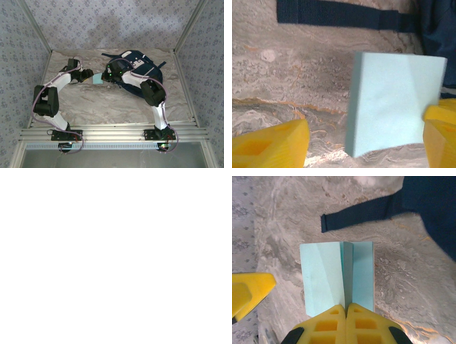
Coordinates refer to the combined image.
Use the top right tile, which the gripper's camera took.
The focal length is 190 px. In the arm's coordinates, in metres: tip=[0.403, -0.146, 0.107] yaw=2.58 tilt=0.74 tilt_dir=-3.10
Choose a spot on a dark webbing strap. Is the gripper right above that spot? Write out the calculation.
Dark webbing strap: at (338, 15)
Spot straight below the gripper: (304, 94)
Offset right in the picture: about 0.032 m
Offset up in the picture: about 0.073 m
Picture right, in the arm's axes = (cos(yaw), sin(yaw)) = (cos(2.58), sin(2.58)) = (-0.846, 0.533)
Picture up, in the arm's axes = (-sin(yaw), cos(yaw)) = (-0.533, -0.846)
Move = offset right * picture right + offset up * picture up = 0.032 * (-0.846, 0.533) + 0.073 * (-0.533, -0.846) = (-0.066, -0.045) m
Target = tip + move = (0.403, -0.146) + (-0.066, -0.045) = (0.337, -0.191) m
Length of the move = sqrt((-0.066)^2 + (-0.045)^2) = 0.080 m
Lined up (within 0.02 m)? 0.080 >= 0.02, so no
